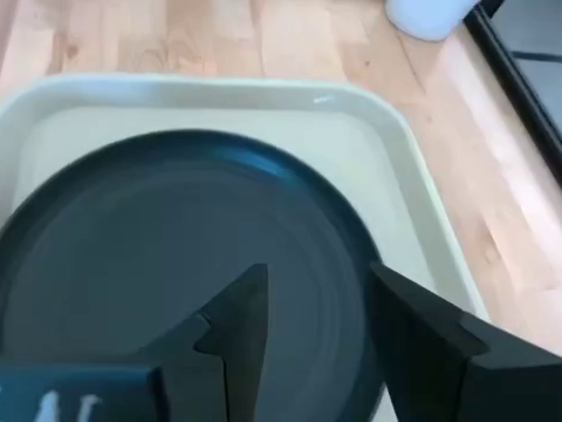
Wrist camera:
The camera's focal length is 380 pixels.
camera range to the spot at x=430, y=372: 6.7 centimetres
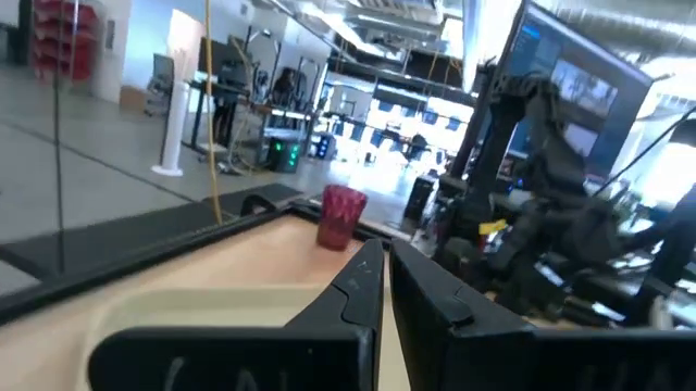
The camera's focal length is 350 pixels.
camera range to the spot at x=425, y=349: 7.0 centimetres
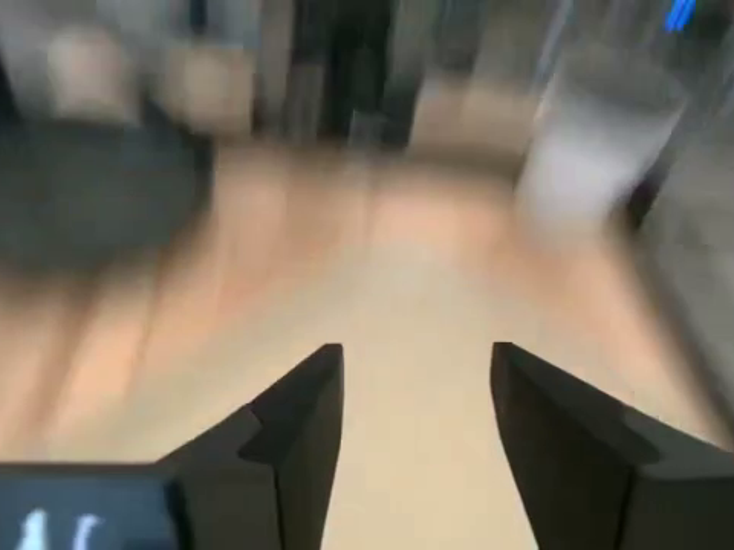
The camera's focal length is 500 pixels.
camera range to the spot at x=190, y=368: 35.8 centimetres
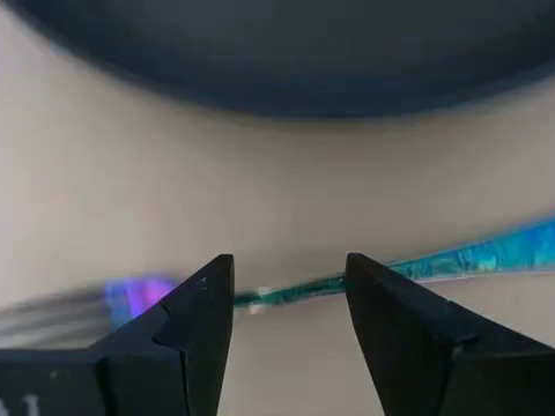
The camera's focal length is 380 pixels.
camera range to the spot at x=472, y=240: 11.9 centimetres
